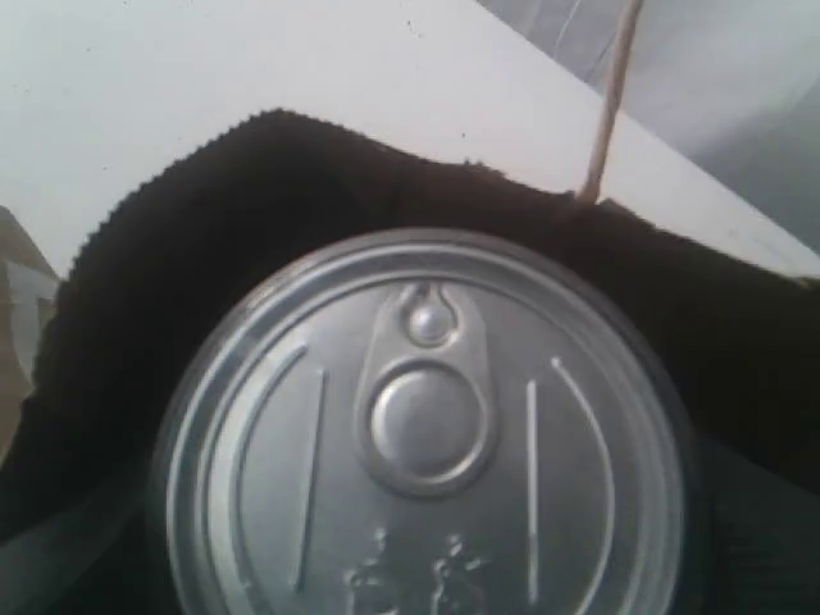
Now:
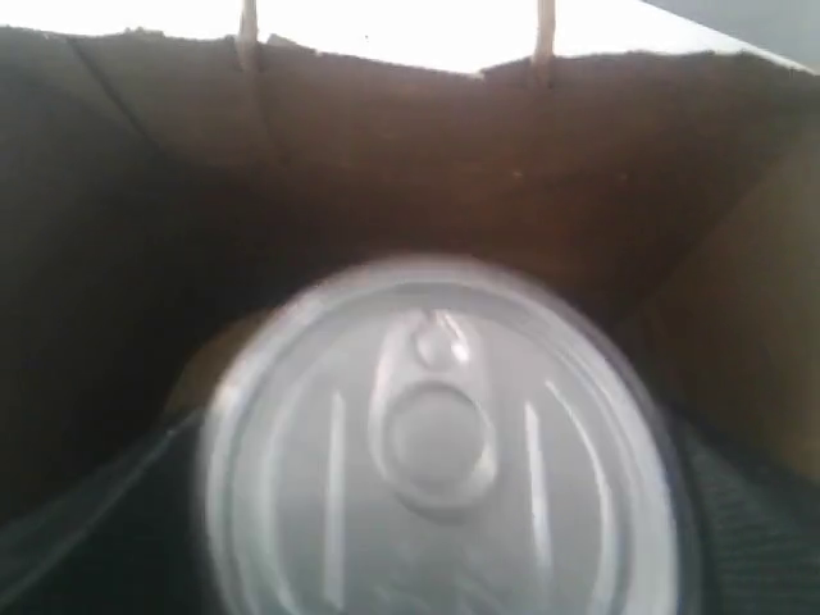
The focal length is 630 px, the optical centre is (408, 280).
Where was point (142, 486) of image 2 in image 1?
on the gripper
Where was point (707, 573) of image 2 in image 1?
on the gripper
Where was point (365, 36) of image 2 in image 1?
[463, 131]
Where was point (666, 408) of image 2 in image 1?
on the gripper
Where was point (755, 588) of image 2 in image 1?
on the gripper
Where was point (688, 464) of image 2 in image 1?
on the gripper
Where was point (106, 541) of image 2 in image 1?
on the gripper
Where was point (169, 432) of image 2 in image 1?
on the gripper
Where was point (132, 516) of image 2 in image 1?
on the gripper
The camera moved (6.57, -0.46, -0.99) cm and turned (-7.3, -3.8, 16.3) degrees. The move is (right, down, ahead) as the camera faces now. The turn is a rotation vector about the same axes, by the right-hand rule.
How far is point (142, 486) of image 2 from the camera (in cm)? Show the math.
Same point in image 1: it moves with the camera, so can't triangulate
Depth ≈ 9.5 cm
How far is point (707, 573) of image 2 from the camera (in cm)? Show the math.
Same point in image 1: it moves with the camera, so can't triangulate
Depth ≈ 9.6 cm
